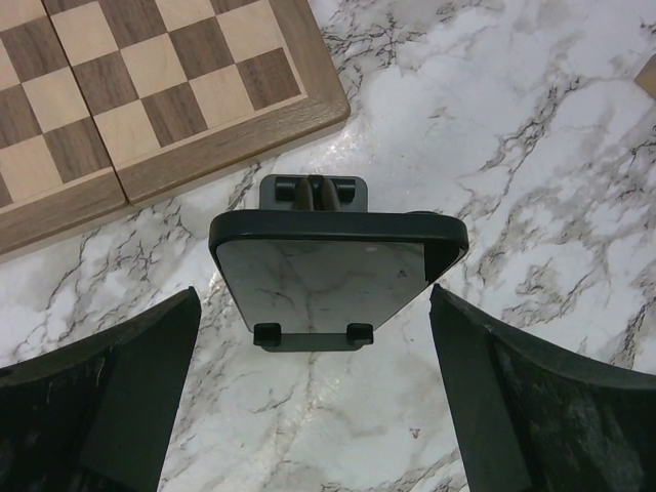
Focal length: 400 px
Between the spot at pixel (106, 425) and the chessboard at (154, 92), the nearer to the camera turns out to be the spot at pixel (106, 425).
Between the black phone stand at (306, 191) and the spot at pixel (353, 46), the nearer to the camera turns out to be the black phone stand at (306, 191).
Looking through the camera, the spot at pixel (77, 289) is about 25.4 cm away.
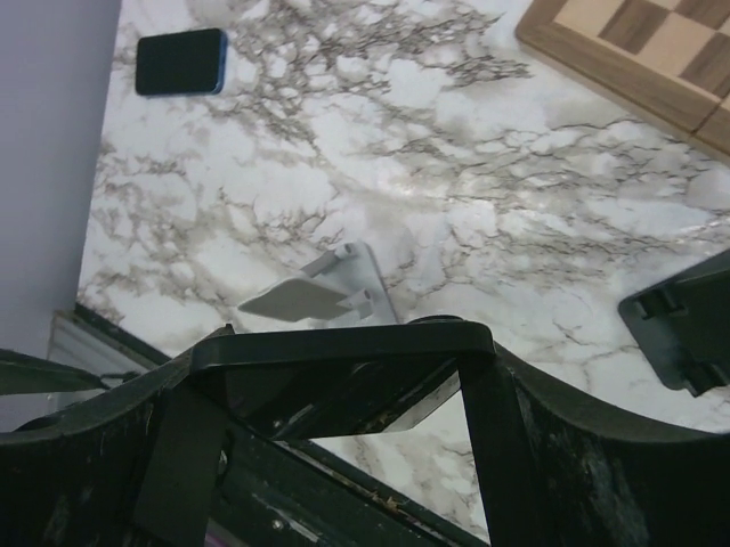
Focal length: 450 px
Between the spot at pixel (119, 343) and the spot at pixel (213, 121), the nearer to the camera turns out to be the spot at pixel (213, 121).
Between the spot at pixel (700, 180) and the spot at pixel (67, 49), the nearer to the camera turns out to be the spot at pixel (700, 180).
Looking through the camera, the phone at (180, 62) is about 51.9 cm away.
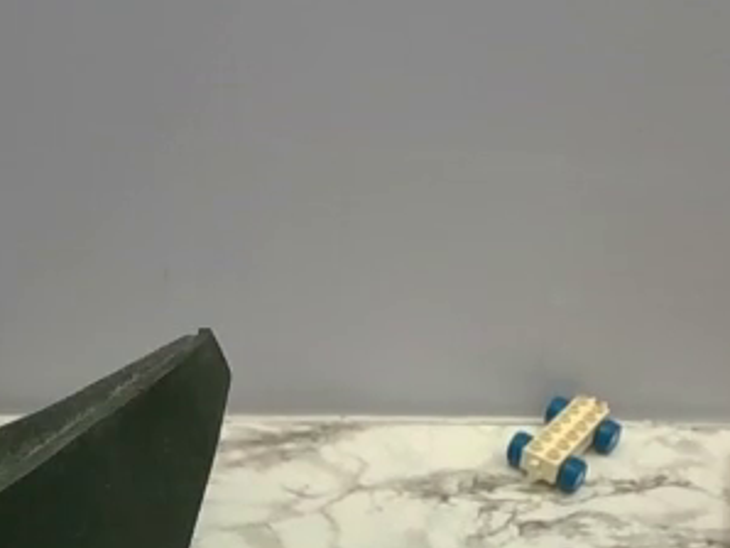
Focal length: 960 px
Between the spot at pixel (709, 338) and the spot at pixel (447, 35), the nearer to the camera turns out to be the spot at pixel (447, 35).
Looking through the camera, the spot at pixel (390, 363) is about 80.8 cm away.
